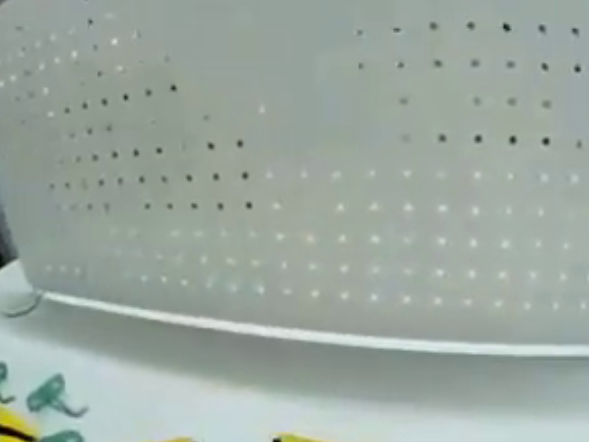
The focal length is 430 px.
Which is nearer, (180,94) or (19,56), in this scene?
(180,94)

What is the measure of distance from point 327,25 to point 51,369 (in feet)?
1.27

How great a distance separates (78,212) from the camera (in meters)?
0.42

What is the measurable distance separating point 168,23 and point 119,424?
322 millimetres

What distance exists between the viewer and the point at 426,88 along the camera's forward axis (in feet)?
0.91

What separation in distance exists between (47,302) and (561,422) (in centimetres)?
56.7

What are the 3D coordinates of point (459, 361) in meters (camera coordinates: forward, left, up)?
(0.330, -0.141, -0.115)

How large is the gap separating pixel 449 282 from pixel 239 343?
0.20 meters

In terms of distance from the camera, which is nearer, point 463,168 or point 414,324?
point 463,168

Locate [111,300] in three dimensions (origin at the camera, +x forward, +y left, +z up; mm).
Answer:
(449, 205, -90)

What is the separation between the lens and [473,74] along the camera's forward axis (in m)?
0.26

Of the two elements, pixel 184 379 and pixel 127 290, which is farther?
pixel 127 290

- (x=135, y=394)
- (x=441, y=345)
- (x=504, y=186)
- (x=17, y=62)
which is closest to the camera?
(x=504, y=186)

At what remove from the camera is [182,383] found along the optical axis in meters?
0.33

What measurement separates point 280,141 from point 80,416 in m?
0.27

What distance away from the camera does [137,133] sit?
1.175 feet

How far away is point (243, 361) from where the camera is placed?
1.175ft

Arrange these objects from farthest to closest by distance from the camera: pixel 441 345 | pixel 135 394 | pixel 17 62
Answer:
1. pixel 17 62
2. pixel 441 345
3. pixel 135 394

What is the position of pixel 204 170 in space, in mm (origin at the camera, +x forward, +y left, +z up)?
(352, 74, 43)

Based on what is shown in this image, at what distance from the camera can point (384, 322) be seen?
1.163 feet

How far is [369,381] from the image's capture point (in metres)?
0.32

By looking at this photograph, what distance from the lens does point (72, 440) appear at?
0.26 metres

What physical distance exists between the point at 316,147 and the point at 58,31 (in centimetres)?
27.4
